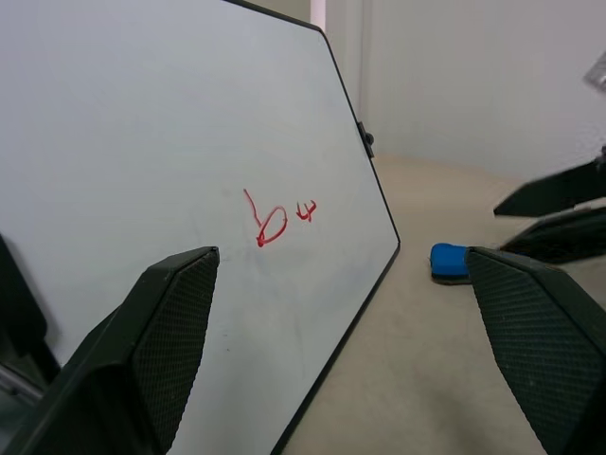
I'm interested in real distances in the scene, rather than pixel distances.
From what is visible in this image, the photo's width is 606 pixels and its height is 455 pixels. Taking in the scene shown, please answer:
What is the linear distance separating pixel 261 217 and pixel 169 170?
2.13 inches

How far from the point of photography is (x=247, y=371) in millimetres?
150

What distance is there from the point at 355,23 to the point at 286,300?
725 mm

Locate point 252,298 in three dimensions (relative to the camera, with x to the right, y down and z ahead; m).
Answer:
(-0.022, 0.030, 0.164)

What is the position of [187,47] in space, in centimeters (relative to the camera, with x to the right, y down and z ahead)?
(-5.2, -8.1, 16.5)

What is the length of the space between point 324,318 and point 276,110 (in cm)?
12.3

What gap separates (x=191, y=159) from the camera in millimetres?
153

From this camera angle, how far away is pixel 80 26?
12.4 centimetres

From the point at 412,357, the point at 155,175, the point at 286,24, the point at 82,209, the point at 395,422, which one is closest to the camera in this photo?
the point at 82,209

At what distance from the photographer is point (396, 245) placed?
33.4 centimetres

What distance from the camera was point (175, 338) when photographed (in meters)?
0.072

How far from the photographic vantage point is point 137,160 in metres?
0.131

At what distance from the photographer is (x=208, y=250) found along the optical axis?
3.78 inches

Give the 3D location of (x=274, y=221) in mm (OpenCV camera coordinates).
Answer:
(-15, -4, 191)

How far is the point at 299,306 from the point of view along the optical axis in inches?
7.54

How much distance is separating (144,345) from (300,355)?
131 millimetres

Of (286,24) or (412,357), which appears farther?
(286,24)

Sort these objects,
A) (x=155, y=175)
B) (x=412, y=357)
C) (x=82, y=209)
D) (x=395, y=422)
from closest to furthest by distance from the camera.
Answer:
(x=82, y=209) → (x=155, y=175) → (x=395, y=422) → (x=412, y=357)

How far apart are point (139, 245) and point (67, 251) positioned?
2.2cm

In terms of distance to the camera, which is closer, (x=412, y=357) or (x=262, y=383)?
(x=262, y=383)

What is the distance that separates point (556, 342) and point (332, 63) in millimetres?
297

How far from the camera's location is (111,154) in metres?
0.123

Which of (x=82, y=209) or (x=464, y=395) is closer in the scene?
(x=82, y=209)
